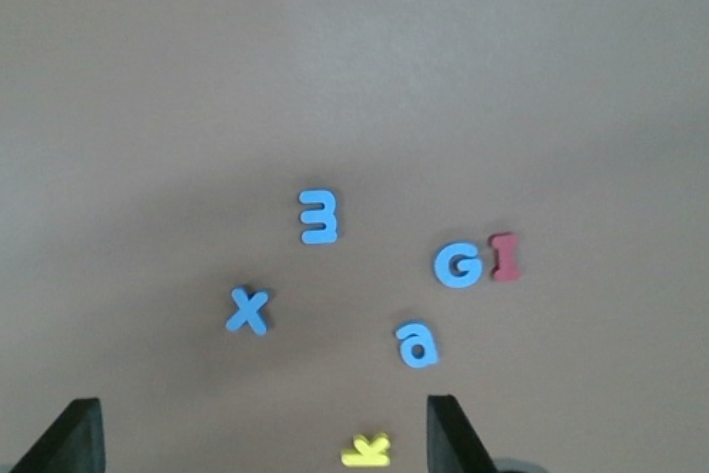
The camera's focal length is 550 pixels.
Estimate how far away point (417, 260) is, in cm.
39.3
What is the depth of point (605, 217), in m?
0.381
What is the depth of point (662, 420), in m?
0.402
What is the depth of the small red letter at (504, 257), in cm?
40.1
